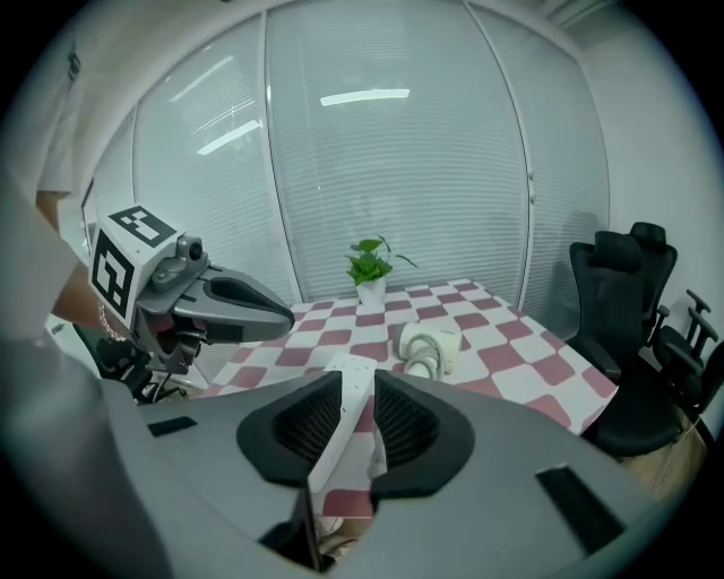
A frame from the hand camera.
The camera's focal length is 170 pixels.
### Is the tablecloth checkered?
Yes, the tablecloth is checkered.

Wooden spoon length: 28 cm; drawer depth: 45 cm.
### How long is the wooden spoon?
28 cm

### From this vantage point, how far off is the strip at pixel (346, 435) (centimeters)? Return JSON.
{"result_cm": 18.3}

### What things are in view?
Grippers, a table, a potted plant, office chairs, a white corded object

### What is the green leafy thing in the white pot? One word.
Plant

